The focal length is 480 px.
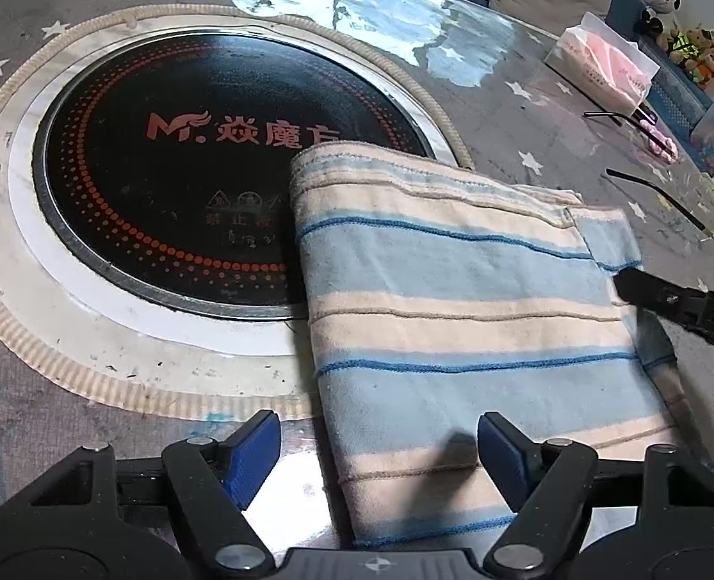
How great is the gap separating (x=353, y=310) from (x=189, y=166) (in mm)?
120

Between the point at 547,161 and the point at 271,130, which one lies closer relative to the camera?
the point at 271,130

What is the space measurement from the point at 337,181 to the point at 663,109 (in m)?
2.096

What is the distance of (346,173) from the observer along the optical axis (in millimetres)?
215

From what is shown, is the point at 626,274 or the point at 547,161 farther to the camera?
the point at 547,161

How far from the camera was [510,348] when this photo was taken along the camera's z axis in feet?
0.665

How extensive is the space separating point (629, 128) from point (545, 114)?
18.0cm

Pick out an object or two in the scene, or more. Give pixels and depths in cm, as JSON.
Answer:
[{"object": "striped cloth", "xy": [460, 317], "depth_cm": 20.2}]

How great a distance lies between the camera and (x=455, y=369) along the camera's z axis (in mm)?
189

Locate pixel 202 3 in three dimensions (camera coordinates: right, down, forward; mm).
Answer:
(-127, -231, 320)

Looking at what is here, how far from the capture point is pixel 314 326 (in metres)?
0.186

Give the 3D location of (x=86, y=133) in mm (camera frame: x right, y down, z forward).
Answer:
(-148, -86, 220)

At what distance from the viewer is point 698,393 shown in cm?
27.1

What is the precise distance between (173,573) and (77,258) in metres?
0.168

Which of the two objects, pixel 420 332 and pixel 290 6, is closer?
pixel 420 332

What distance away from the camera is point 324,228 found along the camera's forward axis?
20.1cm

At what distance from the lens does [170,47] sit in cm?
28.1

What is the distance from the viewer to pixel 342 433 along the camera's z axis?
16.4cm
